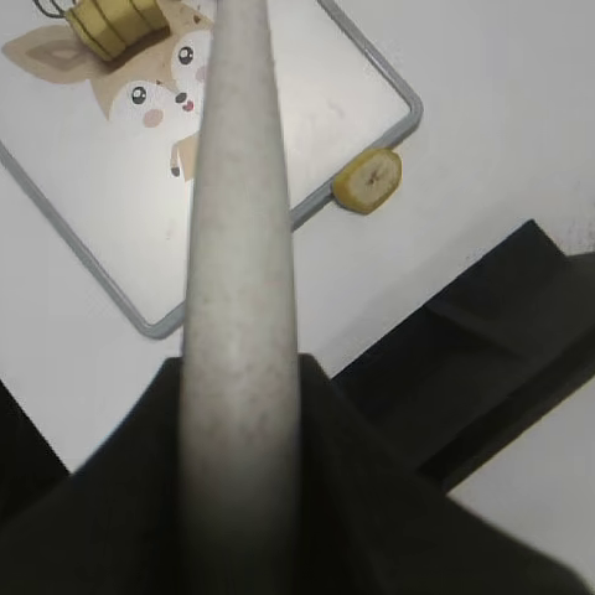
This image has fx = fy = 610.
(1) What is the distance between the camera and the stuck slice at column 366, row 182? Roughly is fine.
Solution: 364 mm
(2) Could a parallel gripper set to 20 mm close around the stuck slice at column 366, row 182?
Solution: no
